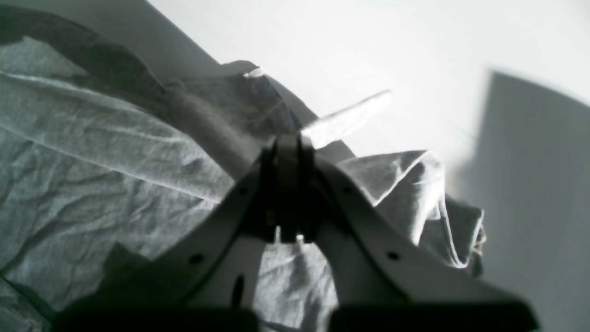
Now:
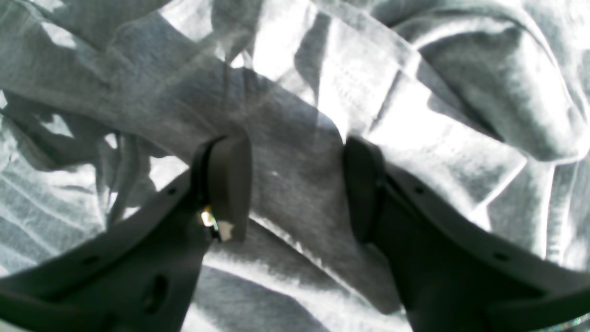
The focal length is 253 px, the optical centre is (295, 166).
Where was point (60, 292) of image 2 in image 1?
on the gripper
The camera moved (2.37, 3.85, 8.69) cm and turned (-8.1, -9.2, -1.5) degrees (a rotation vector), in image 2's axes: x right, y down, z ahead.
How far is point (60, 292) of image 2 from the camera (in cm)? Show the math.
Same point in image 1: it moves with the camera, so can't triangulate
Depth by eye ≈ 4.5 cm
